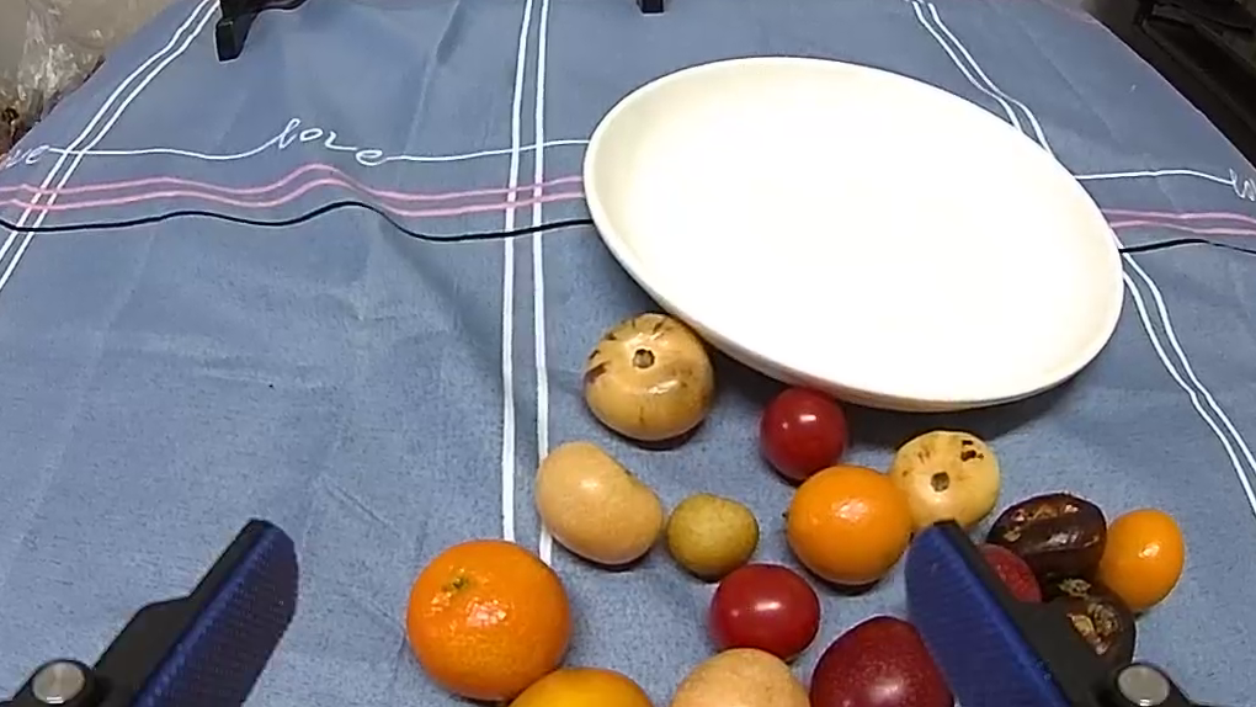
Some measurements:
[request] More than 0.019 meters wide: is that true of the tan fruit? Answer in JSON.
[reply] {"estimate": true}
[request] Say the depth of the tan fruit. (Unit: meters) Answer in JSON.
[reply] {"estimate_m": 0.256}
